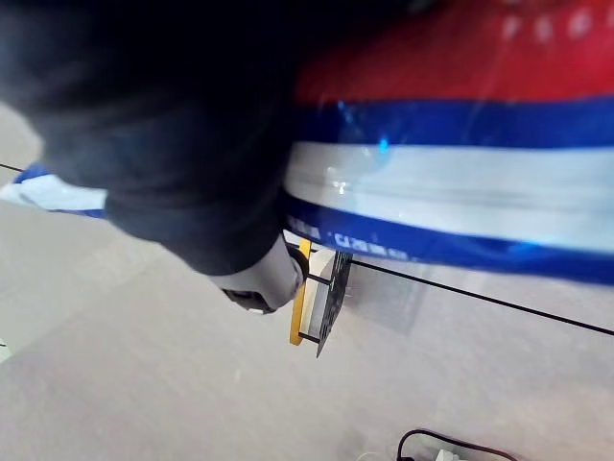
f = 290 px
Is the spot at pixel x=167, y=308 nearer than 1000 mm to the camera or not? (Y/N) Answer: Y
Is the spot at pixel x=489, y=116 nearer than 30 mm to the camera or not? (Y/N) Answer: N
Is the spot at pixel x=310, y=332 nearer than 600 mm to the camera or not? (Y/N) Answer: Y
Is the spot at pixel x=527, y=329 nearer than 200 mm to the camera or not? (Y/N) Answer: N
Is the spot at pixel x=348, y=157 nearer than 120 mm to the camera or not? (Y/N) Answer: Y
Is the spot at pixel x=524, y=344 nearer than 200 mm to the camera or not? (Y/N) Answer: N
